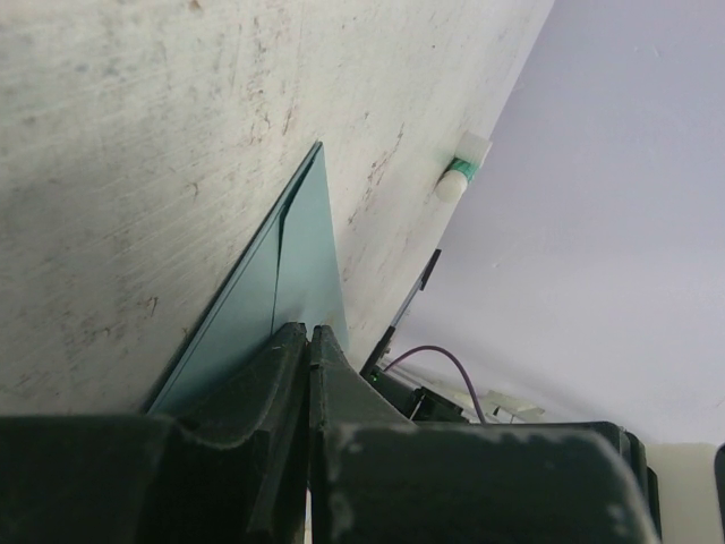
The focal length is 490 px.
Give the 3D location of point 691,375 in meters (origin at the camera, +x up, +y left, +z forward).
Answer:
(-0.165, -0.520, 0.809)

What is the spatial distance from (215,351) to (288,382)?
18 millimetres

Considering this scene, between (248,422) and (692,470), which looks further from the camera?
(692,470)

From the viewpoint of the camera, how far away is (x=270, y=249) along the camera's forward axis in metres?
0.103

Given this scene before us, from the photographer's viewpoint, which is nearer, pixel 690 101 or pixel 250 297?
pixel 250 297

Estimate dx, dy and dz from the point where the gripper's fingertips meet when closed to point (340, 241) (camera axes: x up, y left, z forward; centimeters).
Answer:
(2.9, -0.9, 1.5)

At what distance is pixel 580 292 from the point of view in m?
0.791

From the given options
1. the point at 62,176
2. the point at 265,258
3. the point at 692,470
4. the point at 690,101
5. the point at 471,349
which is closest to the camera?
the point at 62,176

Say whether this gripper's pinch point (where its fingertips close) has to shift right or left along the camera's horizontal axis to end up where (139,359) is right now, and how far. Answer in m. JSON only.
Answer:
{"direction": "left", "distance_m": 0.018}

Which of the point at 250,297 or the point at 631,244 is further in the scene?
the point at 631,244

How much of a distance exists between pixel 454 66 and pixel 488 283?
0.674 m

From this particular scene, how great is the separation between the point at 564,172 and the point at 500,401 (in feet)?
1.444

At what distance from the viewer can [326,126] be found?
0.101 metres

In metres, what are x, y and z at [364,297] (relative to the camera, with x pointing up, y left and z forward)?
(-0.015, 0.000, 0.283)

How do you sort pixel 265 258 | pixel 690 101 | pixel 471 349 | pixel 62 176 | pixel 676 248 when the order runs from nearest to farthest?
pixel 62 176 → pixel 265 258 → pixel 690 101 → pixel 676 248 → pixel 471 349

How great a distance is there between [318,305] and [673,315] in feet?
2.500

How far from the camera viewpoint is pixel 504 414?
0.907m

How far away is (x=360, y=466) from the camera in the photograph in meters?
0.031

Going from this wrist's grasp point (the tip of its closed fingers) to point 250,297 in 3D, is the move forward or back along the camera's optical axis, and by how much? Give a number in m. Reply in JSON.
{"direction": "back", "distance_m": 0.042}

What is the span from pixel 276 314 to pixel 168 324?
0.053 meters

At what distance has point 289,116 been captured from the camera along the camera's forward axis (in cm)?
8.3

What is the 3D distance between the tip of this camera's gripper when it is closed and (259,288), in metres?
0.042

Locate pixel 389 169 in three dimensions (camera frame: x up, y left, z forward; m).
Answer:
(0.036, -0.009, 0.176)

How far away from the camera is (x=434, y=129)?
22.9 centimetres

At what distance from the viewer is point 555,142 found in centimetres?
68.4

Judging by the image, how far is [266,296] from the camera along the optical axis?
11.6cm

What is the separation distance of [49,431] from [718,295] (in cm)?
86.9
